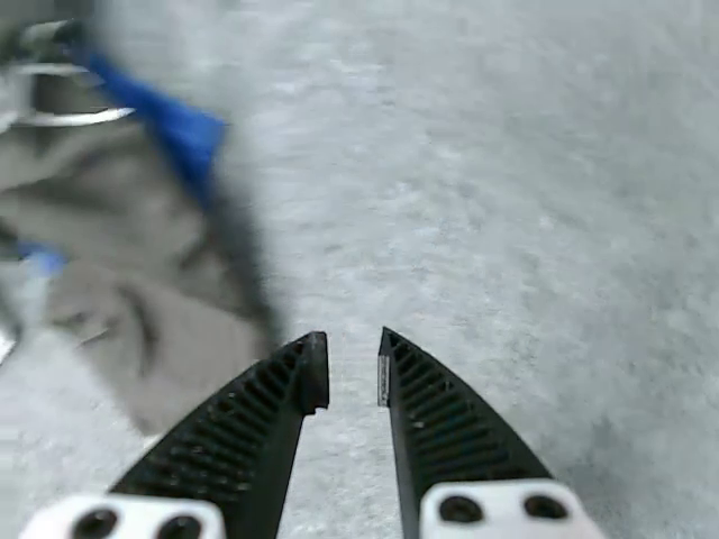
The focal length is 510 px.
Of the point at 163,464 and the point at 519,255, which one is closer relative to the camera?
the point at 163,464

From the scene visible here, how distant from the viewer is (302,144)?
0.854 feet

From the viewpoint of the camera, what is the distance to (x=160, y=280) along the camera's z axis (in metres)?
0.238

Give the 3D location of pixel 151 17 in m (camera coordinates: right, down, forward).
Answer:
(-0.097, -0.124, 0.259)

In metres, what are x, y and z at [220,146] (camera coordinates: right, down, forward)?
(-0.064, -0.060, 0.264)

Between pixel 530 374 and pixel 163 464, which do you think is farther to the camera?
pixel 530 374

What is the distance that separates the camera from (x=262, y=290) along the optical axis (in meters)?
0.272

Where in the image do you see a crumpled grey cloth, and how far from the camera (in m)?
[135,281], 0.239 m

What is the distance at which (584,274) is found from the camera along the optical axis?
25.7 cm

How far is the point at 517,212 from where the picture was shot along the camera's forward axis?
25.7 centimetres

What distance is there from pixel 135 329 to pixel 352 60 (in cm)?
16.7

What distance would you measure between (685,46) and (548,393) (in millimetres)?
181

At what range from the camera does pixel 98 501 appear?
0.074 m

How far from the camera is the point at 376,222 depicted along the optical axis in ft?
0.862

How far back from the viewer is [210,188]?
0.267 meters

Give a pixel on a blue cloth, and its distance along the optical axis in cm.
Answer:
(169,122), 26.4 cm

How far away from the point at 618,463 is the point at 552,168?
157 millimetres

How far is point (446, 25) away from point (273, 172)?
0.362 ft
